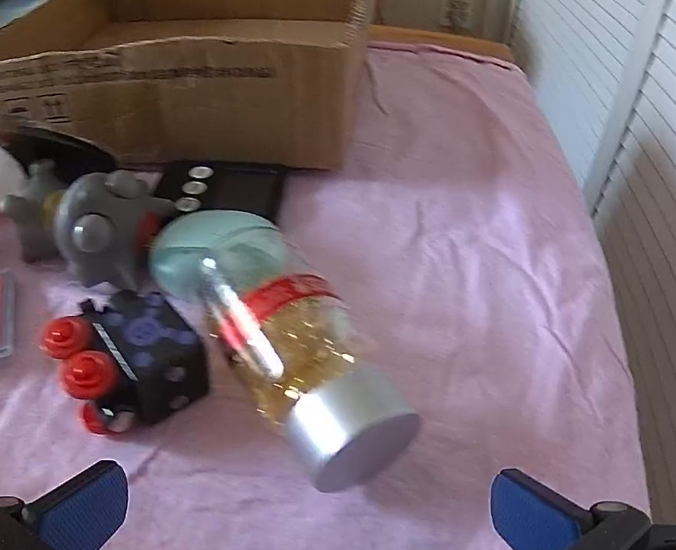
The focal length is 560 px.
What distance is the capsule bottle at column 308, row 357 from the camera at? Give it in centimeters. 17.0 cm
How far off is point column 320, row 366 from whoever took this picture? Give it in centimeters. 16.8 cm
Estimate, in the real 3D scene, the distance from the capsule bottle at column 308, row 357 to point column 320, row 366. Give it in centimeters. 0.5 cm
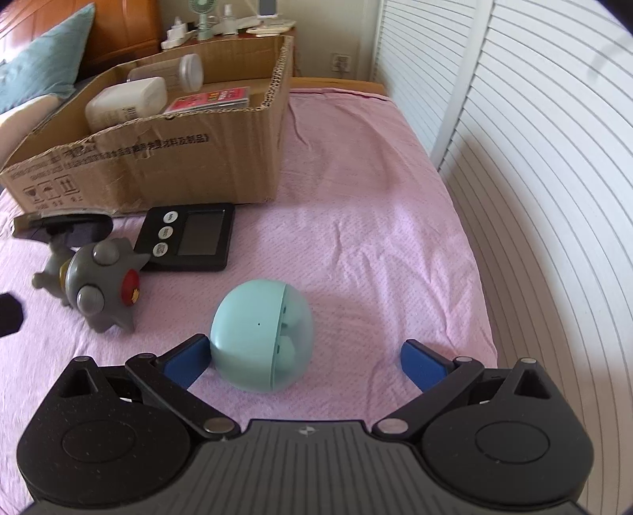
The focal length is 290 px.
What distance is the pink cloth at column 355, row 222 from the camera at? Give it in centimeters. 19.8 cm
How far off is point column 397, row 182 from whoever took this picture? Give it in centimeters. 21.9 cm
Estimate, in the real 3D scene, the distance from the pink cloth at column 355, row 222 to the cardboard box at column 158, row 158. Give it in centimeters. 13.8 cm
